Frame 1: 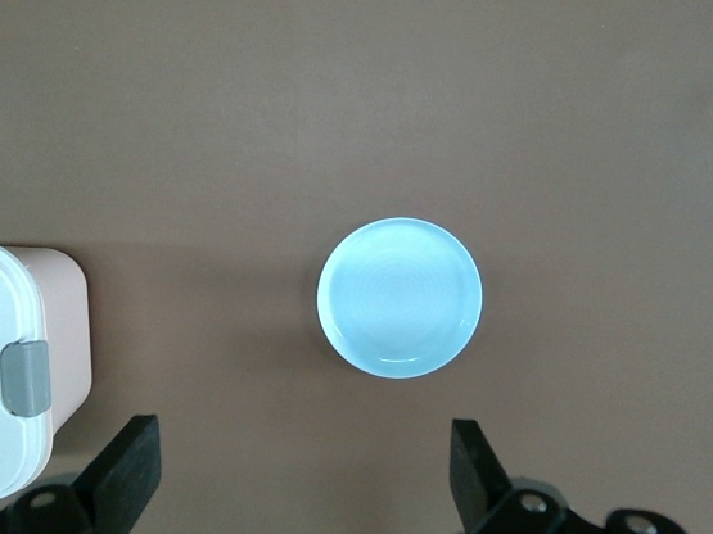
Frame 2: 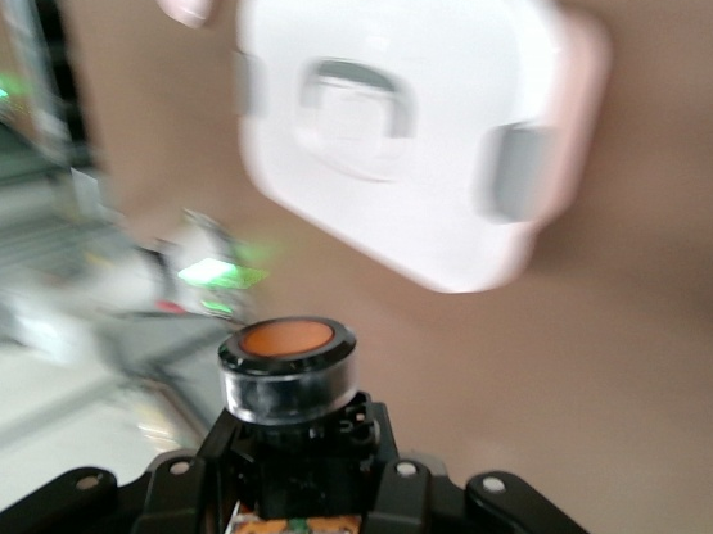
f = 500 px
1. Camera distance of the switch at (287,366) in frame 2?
about 125mm
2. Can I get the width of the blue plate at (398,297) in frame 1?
about 186mm
